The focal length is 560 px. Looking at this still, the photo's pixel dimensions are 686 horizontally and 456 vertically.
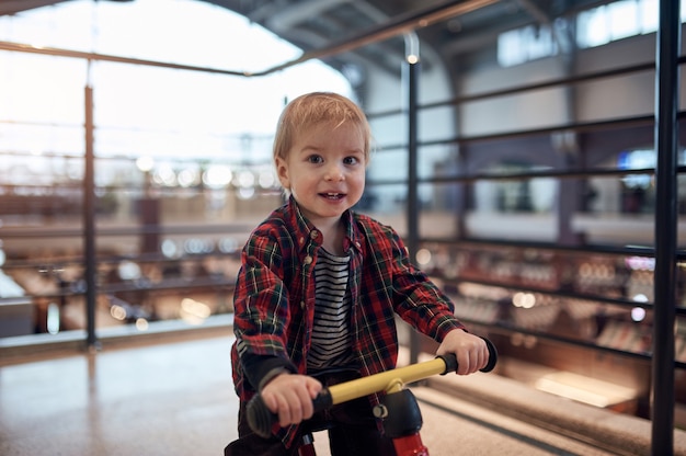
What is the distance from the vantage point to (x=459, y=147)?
1310 centimetres

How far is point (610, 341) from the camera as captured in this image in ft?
21.8

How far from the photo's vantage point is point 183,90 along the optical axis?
392cm

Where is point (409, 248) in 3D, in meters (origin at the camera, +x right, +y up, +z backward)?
(0.25, -0.08, -2.10)

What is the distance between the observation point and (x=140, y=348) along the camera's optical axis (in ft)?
8.50

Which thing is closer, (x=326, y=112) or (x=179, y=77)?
(x=326, y=112)

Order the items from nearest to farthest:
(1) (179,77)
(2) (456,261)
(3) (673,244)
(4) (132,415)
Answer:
(3) (673,244), (4) (132,415), (1) (179,77), (2) (456,261)

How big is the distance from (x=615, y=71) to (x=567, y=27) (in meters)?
9.90

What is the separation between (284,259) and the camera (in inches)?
40.3

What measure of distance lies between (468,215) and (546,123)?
2963mm

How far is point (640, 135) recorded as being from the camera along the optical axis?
977cm

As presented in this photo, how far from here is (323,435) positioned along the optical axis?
1642 mm

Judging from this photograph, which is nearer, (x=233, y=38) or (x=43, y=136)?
(x=43, y=136)

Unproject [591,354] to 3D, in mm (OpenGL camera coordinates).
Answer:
(2843, -1450, -6430)

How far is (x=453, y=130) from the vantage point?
1304 cm

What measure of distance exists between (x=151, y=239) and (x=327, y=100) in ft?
30.8

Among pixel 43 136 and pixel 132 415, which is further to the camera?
pixel 43 136

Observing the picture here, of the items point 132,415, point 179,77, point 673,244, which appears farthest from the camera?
point 179,77

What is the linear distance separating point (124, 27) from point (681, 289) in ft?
21.7

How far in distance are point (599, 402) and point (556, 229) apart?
23.5 feet

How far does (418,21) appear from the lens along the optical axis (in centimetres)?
194

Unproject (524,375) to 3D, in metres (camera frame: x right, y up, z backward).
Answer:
(2.16, -1.75, -6.67)

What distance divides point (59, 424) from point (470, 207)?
40.8ft
